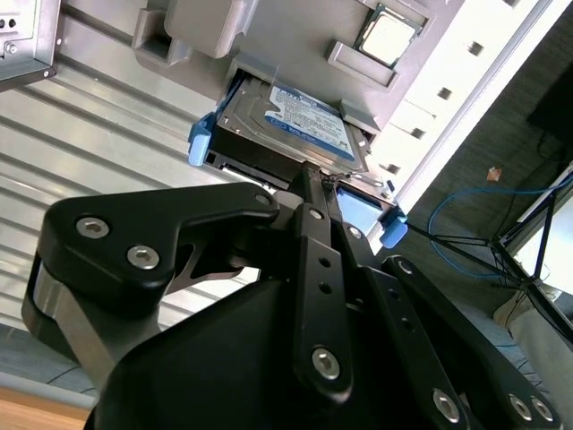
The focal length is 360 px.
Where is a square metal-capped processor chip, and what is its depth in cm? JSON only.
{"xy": [389, 33], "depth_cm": 26.6}
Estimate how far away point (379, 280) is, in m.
0.096
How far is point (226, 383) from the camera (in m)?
0.059
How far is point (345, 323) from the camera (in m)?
0.075
